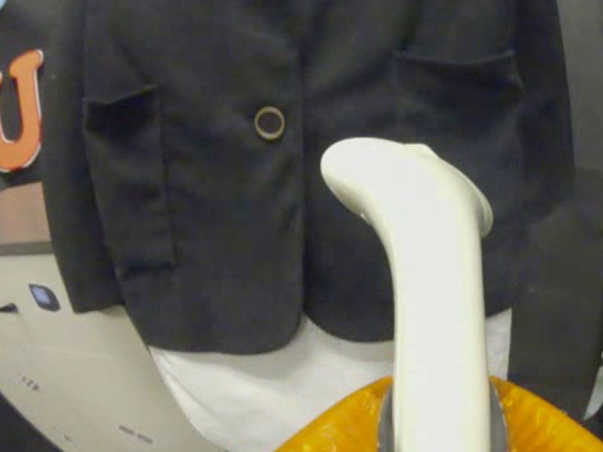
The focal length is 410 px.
Camera distance of the spot at pixel x=147, y=182, in meters?
0.310 m
Camera distance of the spot at pixel x=238, y=410, in meters?
0.356 m
Camera distance of the spot at pixel x=424, y=95, in meters?
0.268 m
